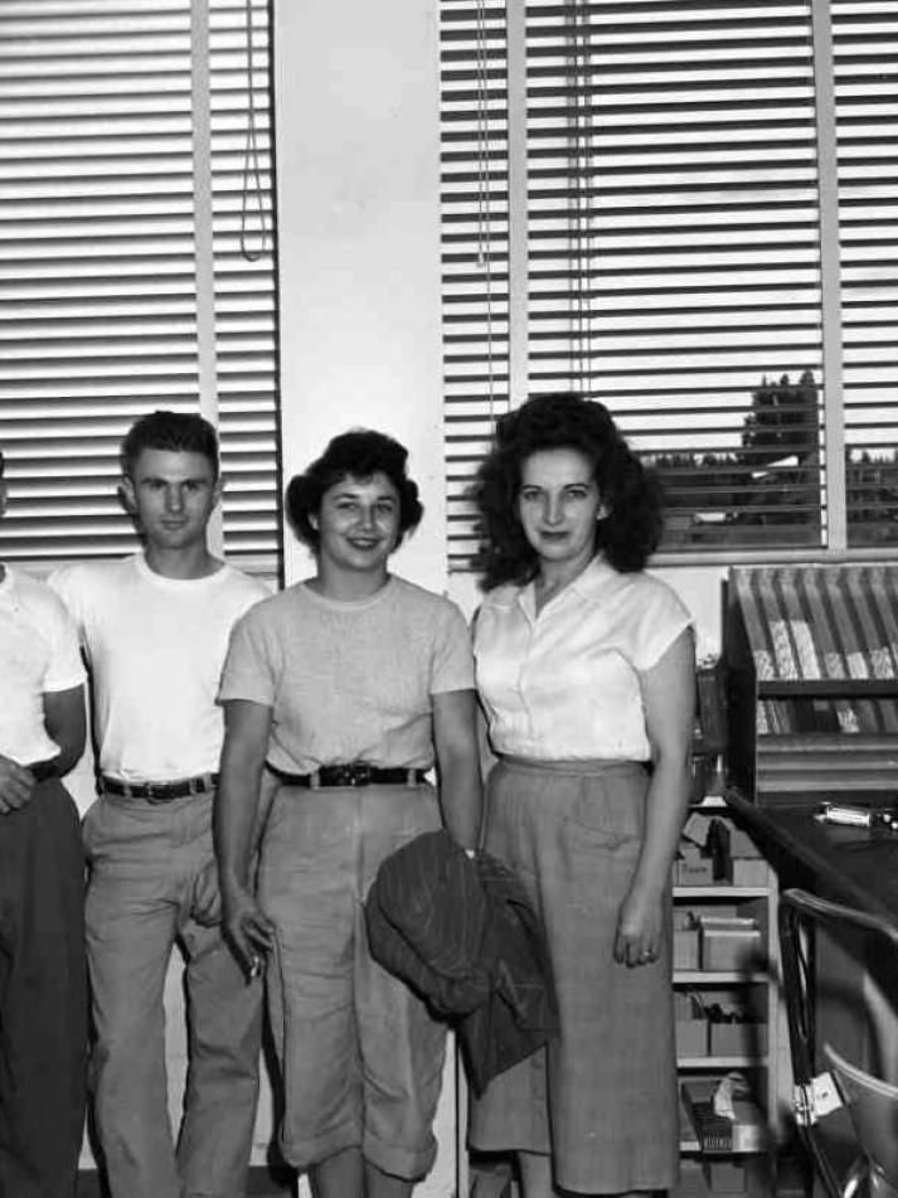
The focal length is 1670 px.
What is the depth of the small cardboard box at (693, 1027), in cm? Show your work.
Opposite edges: (689, 993), (692, 1059)
True size ≈ 15.1 cm
Apparent size = √((692 - 689)² + (1059 - 993)²) = 66 px
Depth = focal length · true size / apparent size = 1670 · 15.1 / 66 = 382.1 cm
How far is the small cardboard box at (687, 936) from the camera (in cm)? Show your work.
Opposite edges: (685, 909), (683, 971)
True size ≈ 14.3 cm
Apparent size = √((685 - 683)² + (971 - 909)²) = 62 px
Depth = focal length · true size / apparent size = 1670 · 14.3 / 62 = 385.2 cm
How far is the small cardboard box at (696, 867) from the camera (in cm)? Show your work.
Opposite edges: (688, 841), (688, 887)
True size ≈ 10.6 cm
Apparent size = 887 - 841 = 46 px
Depth = focal length · true size / apparent size = 1670 · 10.6 / 46 = 384.8 cm
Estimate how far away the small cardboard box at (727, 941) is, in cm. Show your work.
Opposite edges: (698, 944), (765, 944)
True size ≈ 15.0 cm
Apparent size = 765 - 698 = 67 px
Depth = focal length · true size / apparent size = 1670 · 15.0 / 67 = 373.9 cm
